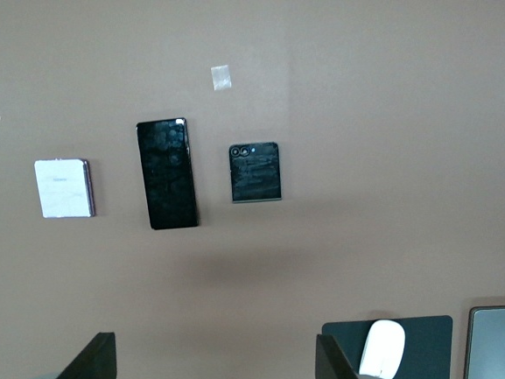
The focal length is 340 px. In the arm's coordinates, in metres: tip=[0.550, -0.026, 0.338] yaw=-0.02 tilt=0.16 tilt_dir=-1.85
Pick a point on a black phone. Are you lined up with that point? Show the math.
Black phone: at (164, 137)
Going straight down, the gripper lands at: (240, 200)
Gap right in the picture: about -0.106 m
Gap up in the picture: about 0.091 m
Picture right, in the arm's axes = (cos(yaw), sin(yaw)) = (cos(-0.02), sin(-0.02)) = (1.000, -0.020)
Picture up, in the arm's axes = (-sin(yaw), cos(yaw)) = (0.020, 1.000)
Move = gap right * picture right + gap up * picture up = -0.106 * (1.000, -0.020) + 0.091 * (0.020, 1.000) = (-0.104, 0.093) m
New position = tip + move = (0.550, -0.026) + (-0.104, 0.093) = (0.446, 0.067) m
Distance to move = sqrt((-0.104)^2 + 0.093^2) = 0.140 m
Lined up (within 0.02 m)? 0.140 >= 0.02, so no
